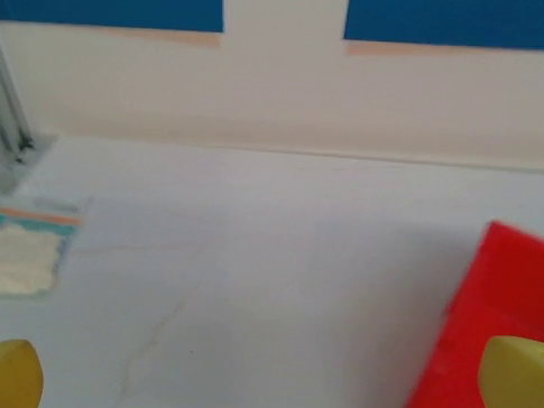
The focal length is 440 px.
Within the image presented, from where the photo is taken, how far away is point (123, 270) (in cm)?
37.5

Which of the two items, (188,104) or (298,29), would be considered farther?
(188,104)

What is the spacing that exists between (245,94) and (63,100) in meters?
0.22

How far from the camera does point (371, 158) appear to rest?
539mm

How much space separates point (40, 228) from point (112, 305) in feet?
0.39

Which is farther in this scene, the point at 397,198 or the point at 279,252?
the point at 397,198

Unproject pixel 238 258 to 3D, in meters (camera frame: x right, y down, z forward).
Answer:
(-0.030, 0.048, 0.393)

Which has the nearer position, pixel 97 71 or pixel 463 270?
pixel 463 270

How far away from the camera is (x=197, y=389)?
30.2 cm

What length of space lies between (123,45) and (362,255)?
33.3 cm

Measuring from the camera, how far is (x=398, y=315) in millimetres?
356

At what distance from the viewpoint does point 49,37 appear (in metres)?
0.47

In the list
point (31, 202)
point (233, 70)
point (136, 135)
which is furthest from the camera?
point (136, 135)

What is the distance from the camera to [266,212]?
43.9cm

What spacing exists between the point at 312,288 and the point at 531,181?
300 mm

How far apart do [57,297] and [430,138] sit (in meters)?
0.43

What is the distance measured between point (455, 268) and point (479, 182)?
0.14 metres

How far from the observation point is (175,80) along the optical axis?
1.616ft

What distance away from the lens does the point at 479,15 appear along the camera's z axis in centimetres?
43.3

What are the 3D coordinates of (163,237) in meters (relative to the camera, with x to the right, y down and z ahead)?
(-0.101, 0.031, 0.407)

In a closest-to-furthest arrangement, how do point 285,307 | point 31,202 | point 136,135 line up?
point 285,307 → point 31,202 → point 136,135

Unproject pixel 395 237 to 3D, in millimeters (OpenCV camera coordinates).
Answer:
(116, 31, 423)

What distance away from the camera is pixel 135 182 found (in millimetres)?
466
